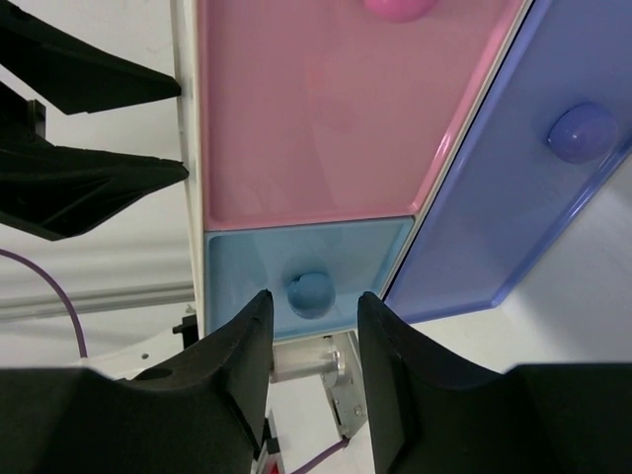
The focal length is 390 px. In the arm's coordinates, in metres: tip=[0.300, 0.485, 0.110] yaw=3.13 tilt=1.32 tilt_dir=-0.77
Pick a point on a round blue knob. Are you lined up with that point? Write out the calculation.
Round blue knob: at (585, 133)
Spot straight below the gripper: (337, 296)
Offset right in the picture ≈ 0.045 m
Offset up in the picture ≈ 0.059 m
Picture right, in the arm's axes = (cos(yaw), sin(yaw)) = (cos(3.13), sin(3.13)) = (-1.000, 0.012)
Picture up, in the arm's axes = (-sin(yaw), cos(yaw)) = (-0.012, -1.000)
Move = offset right · picture right + offset up · picture up = 0.045 · (-1.000, 0.012) + 0.059 · (-0.012, -1.000) = (-0.046, -0.058) m
New position = tip + move = (0.300, 0.485) + (-0.046, -0.058) = (0.254, 0.427) m
Distance to move = √((-0.046)² + (-0.058)²) = 0.074 m
Lined up (within 0.02 m)? 0.074 ≥ 0.02, so no
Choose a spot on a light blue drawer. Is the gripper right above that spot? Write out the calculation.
Light blue drawer: at (317, 269)
Spot straight below the gripper: (337, 296)
Offset right in the picture ≈ 0.005 m (measured in the arm's xy plane; from this camera angle, the point appears left of the landing spot)
Offset up in the picture ≈ 0.012 m
Picture right, in the arm's axes = (cos(yaw), sin(yaw)) = (cos(3.13), sin(3.13)) = (-1.000, 0.012)
Picture up, in the arm's axes = (-sin(yaw), cos(yaw)) = (-0.012, -1.000)
Move = offset right · picture right + offset up · picture up = 0.005 · (-1.000, 0.012) + 0.012 · (-0.012, -1.000) = (-0.005, -0.012) m
New position = tip + move = (0.300, 0.485) + (-0.005, -0.012) = (0.295, 0.473) m
Distance to move = √((-0.005)² + (-0.012)²) = 0.013 m
Lined up (within 0.02 m)? 0.013 < 0.02, so yes
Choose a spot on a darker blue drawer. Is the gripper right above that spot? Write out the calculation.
Darker blue drawer: at (547, 137)
Spot straight below the gripper: (337, 296)
Offset right in the picture ≈ 0.038 m
Offset up in the picture ≈ 0.057 m
Picture right, in the arm's axes = (cos(yaw), sin(yaw)) = (cos(3.13), sin(3.13)) = (-1.000, 0.012)
Picture up, in the arm's axes = (-sin(yaw), cos(yaw)) = (-0.012, -1.000)
Move = offset right · picture right + offset up · picture up = 0.038 · (-1.000, 0.012) + 0.057 · (-0.012, -1.000) = (-0.039, -0.057) m
New position = tip + move = (0.300, 0.485) + (-0.039, -0.057) = (0.261, 0.428) m
Distance to move = √((-0.039)² + (-0.057)²) = 0.069 m
Lined up (within 0.02 m)? 0.069 ≥ 0.02, so no
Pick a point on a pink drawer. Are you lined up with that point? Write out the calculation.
Pink drawer: at (337, 106)
Spot straight below the gripper: (337, 296)
Offset right in the picture ≈ 0.042 m
Offset up in the picture ≈ 0.061 m
Picture right, in the arm's axes = (cos(yaw), sin(yaw)) = (cos(3.13), sin(3.13)) = (-1.000, 0.012)
Picture up, in the arm's axes = (-sin(yaw), cos(yaw)) = (-0.012, -1.000)
Move = offset right · picture right + offset up · picture up = 0.042 · (-1.000, 0.012) + 0.061 · (-0.012, -1.000) = (-0.043, -0.060) m
New position = tip + move = (0.300, 0.485) + (-0.043, -0.060) = (0.257, 0.425) m
Distance to move = √((-0.043)² + (-0.060)²) = 0.074 m
Lined up (within 0.02 m)? 0.074 ≥ 0.02, so no
